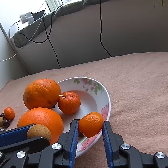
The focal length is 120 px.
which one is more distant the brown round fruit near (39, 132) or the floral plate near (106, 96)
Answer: The floral plate is further away.
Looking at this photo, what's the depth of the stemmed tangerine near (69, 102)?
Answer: About 19.5 centimeters.
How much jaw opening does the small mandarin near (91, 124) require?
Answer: Around 2.8 centimeters, I'd say.
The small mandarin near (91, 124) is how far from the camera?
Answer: The camera is 11.2 centimeters from the small mandarin near (91, 124).
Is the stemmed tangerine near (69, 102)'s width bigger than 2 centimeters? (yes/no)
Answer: yes
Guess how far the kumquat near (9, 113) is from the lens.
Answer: Around 26.4 centimeters.
